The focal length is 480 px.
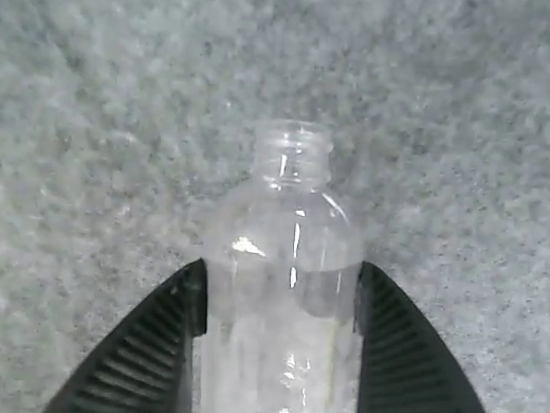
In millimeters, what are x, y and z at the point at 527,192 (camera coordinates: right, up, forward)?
(76, 4, 141)

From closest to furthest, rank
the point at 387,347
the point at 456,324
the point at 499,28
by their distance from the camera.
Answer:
the point at 387,347 < the point at 499,28 < the point at 456,324

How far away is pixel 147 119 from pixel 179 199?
0.081ft

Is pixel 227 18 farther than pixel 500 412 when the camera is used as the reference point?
No

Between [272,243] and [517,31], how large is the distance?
3.42 inches

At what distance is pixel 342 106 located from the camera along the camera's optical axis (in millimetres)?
132

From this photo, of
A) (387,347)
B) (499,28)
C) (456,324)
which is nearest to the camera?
(387,347)

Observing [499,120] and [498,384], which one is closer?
[499,120]

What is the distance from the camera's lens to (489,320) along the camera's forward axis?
0.518ft

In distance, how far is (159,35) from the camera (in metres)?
0.126

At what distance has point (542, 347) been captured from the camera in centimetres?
16.2

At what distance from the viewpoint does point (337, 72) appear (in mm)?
129

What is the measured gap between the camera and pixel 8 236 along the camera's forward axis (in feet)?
0.480

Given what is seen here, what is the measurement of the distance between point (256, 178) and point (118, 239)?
47mm

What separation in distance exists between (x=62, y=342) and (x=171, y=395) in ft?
0.291

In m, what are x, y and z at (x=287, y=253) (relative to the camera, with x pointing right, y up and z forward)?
(0.003, -0.013, 0.136)

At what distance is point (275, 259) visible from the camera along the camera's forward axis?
5.39 inches

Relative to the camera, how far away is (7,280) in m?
0.152

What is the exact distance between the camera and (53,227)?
0.477 feet

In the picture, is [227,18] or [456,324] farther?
[456,324]

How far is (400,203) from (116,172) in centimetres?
8.4

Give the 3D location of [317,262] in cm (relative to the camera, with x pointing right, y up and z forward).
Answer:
(1.2, -1.6, 13.7)

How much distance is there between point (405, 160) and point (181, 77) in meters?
0.067
